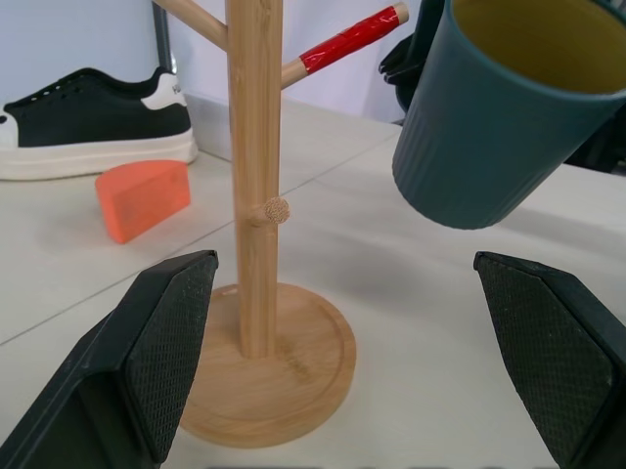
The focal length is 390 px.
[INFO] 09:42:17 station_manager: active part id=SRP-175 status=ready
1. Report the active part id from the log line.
The active part id is SRP-175.
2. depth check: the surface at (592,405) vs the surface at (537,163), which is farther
the surface at (537,163)
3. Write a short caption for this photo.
Wooden mug tree and teal mug
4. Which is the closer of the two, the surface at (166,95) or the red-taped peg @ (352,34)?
the red-taped peg @ (352,34)
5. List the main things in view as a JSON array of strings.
["wooden stand with pegs", "teal mug", "black and white shoe", "orange block", "black gripper fingers"]
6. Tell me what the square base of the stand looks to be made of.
The base is round rather than square, and it looks to be made of wood.
